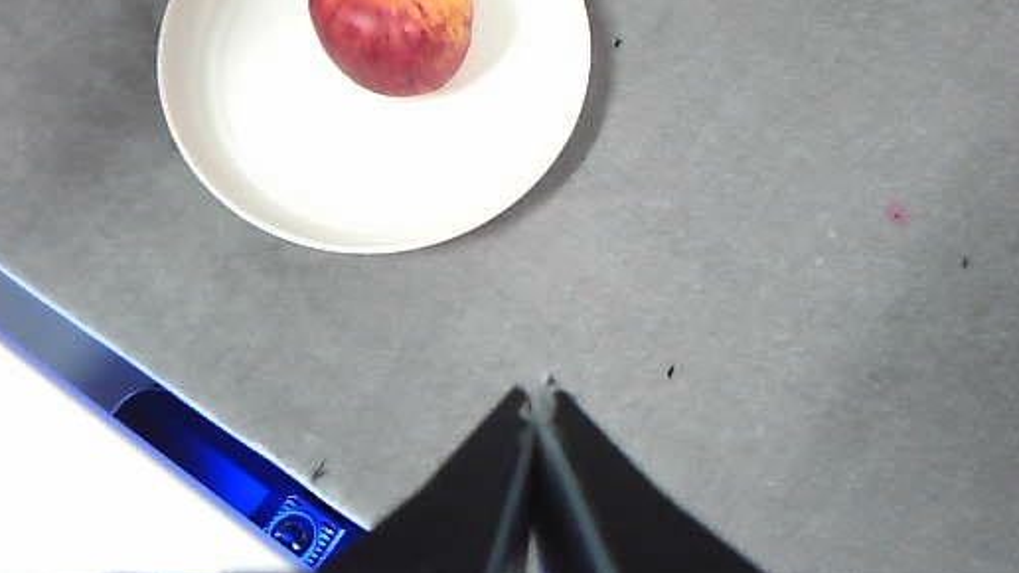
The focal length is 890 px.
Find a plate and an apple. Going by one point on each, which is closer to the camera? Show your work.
Plate: at (297, 161), depth ≈ 42.1 cm
Apple: at (390, 6), depth ≈ 36.9 cm
Compare the depths: 36.9 < 42.1
Closer to the camera: apple
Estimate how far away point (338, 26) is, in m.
0.372
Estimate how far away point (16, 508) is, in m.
0.383
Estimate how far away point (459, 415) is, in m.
0.402
